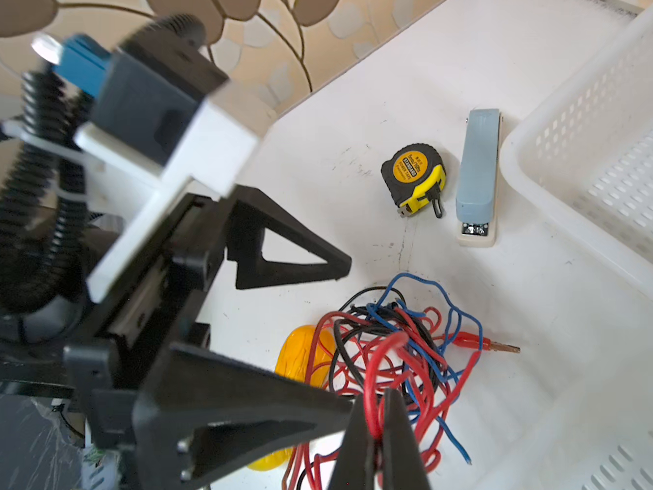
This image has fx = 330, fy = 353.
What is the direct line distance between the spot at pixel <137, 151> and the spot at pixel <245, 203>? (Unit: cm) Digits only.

8.9

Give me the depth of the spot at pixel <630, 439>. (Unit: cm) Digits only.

22.0

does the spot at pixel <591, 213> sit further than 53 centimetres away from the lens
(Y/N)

N

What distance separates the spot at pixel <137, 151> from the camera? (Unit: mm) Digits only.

115

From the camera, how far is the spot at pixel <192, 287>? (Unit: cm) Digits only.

16.7

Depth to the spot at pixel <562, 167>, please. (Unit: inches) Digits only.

11.1

